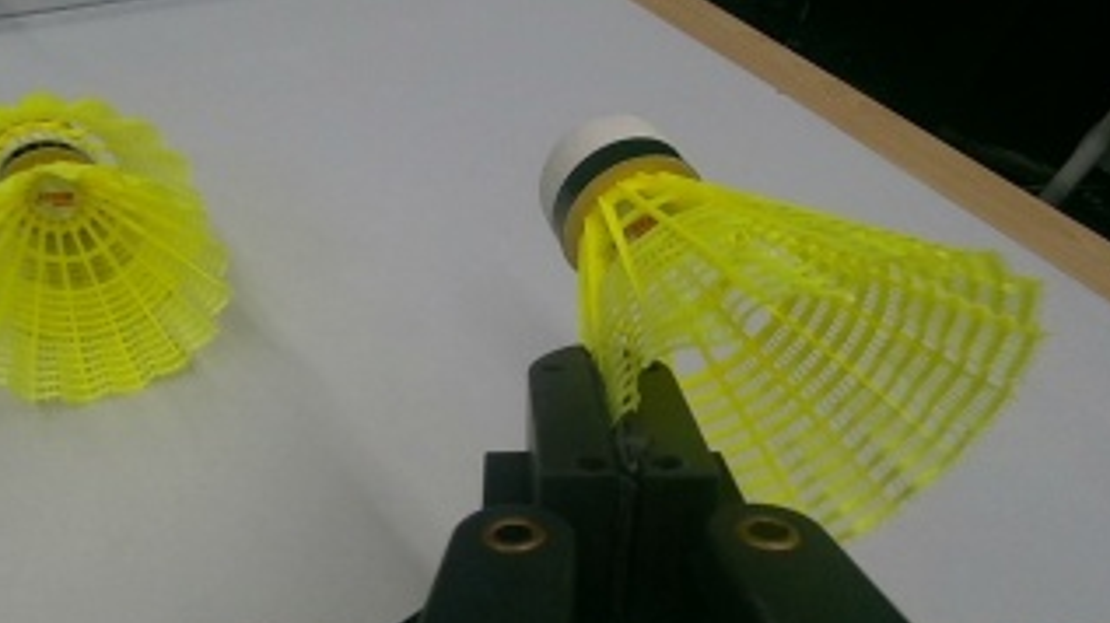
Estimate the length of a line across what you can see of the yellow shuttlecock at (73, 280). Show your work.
Real size ≈ 7.8 cm
Opposite edges: (60, 101), (82, 401)
Size in pixels = √((82 - 60)² + (401 - 101)²) = 301 px
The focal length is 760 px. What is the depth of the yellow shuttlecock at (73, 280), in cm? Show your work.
Depth = focal length · real size / size in pixels = 760 · 7.8 / 301 = 19.7 cm
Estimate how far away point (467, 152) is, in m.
0.306
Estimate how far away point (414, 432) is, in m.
0.211
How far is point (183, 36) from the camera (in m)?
0.322
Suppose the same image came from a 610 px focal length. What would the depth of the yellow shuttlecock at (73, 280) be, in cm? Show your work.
Depth = focal length · real size / size in pixels = 610 · 7.8 / 301 = 15.8 cm
